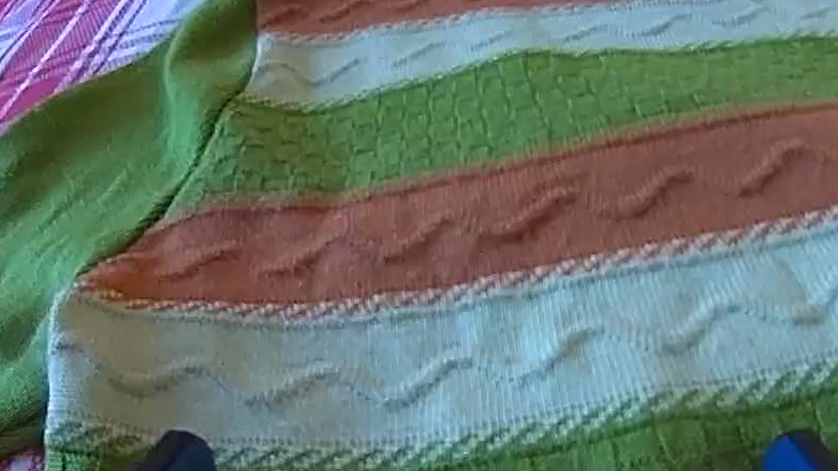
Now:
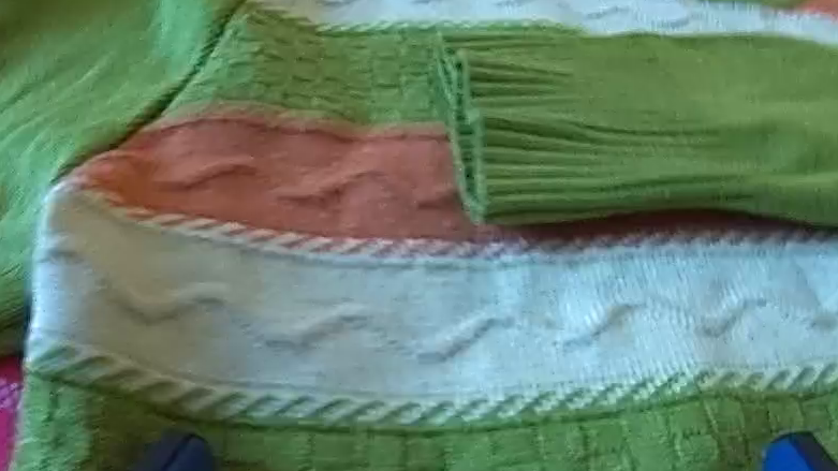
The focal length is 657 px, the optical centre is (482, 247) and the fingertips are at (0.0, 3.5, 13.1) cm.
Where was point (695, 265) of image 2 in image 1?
[661, 279]
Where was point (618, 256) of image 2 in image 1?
[579, 282]
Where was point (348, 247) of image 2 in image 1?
[320, 310]
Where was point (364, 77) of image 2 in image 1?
[343, 147]
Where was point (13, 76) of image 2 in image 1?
[49, 199]
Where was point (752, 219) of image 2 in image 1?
[729, 217]
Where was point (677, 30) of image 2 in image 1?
[659, 35]
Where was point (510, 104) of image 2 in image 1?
[476, 146]
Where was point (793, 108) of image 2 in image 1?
[779, 90]
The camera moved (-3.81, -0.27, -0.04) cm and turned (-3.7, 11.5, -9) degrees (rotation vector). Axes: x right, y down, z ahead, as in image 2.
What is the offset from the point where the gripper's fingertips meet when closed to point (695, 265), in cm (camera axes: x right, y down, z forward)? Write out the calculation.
Same point in image 1: (661, 279)
Lens distortion: small
With the camera's turn undone = (661, 279) rotated by (3.7, -11.5, 9) degrees = (522, 253)
Disparity in x = 522 - 695 = -173 px
Pixels from centre = 522 - 482 = 40 px
Depth = (focal length × move right - pixels from centre × move ahead) / disparity = (657 × (-3.81) - 40 × (-0.04)) / (-173) = (-2503.17 - (-1.6)) / (-173) = -2501.57 / (-173) = 14.5 cm
Right of the camera ≈ 4.9 cm
Down from the camera ≈ 0.4 cm
Offset = (right, down, depth) - fingertips = (4.9, 0.4, 14.5) - (0.0, 3.5, 13.1) = (4.9, -3.1, 1.4) cm
Between the fingers? no
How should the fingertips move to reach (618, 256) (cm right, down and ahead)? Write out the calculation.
Same point in image 1: (579, 282)
Lens distortion: small
With the camera's turn undone = (579, 282) rotated by (3.7, -11.5, 9) degrees = (444, 244)
Disparity in x = 444 - 618 = -174 px
Pixels from centre = 444 - 482 = -38 px
Depth = (focal length × move right - pixels from centre × move ahead) / disparity = (657 × (-3.81) - (-38) × (-0.04)) / (-174) = (-2503.17 - 1.52) / (-174) = -2504.69 / (-174) = 14.4 cm
Right of the camera = (x - centre x) × depth / focal length = (618 - 482) × 14.4 / 657 = 3.0 cm
Down from the camera = (y - centre y) × depth / focal length = (256 - 247) × 14.4 / 657 = 0.2 cm
Offset = (right, down, depth) - fingertips = (3.0, 0.2, 14.4) - (0.0, 3.5, 13.1) = (3.0, -3.3, 1.3) cm
Between the fingers? no
